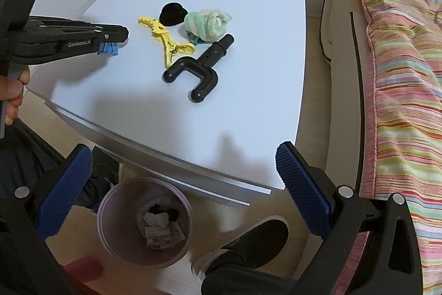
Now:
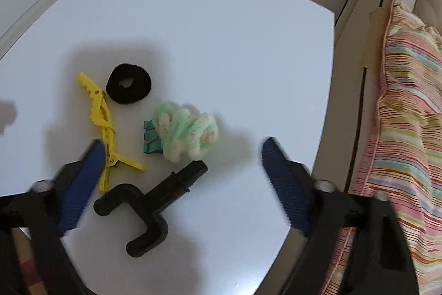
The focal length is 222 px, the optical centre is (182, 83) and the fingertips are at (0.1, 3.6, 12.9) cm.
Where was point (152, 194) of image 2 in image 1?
[202, 55]
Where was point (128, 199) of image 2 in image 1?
[186, 67]
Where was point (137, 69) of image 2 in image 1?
[177, 5]
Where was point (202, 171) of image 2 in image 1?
[231, 40]
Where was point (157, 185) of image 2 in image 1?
[205, 51]
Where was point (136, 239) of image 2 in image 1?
[196, 88]
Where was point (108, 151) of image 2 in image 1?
[168, 43]
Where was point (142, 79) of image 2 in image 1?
[181, 10]
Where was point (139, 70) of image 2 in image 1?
[178, 5]
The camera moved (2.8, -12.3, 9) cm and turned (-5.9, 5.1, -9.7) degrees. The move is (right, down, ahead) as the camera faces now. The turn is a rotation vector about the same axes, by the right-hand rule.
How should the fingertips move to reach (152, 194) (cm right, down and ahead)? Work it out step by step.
Match in image 1: (202, 55)
Lens distortion: large, but it mostly cancels out here
Corrected for the turn = (202, 55) rotated by (5.9, -5.1, 9.7) degrees = (189, 34)
Parallax in y = 34 - 194 = -160 px
Pixels from centre = 34 - 83 = -49 px
Depth = (focal length · move down - pixels from centre · move ahead) / parallax = (222 · (-12.3) - (-49) · 9) / (-160) = (-2730.6 - (-441)) / (-160) = -2289.6 / (-160) = 14.3 cm
Right of the camera ≈ -2.1 cm
Down from the camera ≈ 7.9 cm
From the fingertips = (right, down, depth) - fingertips = (-2.1, 7.9, 14.3) - (0.1, 3.6, 12.9) = (-2.2, 4.3, 1.4) cm
Between the fingers? no
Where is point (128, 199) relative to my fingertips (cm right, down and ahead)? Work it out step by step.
Match in image 1: (186, 67)
Lens distortion: too large to triangulate
Estimated depth ≈ 13.2 cm
Right of the camera ≈ -3.6 cm
Down from the camera ≈ 7.8 cm
From the fingertips = (right, down, depth) - fingertips = (-3.6, 7.8, 13.2) - (0.1, 3.6, 12.9) = (-3.7, 4.2, 0.3) cm
Between the fingers? no
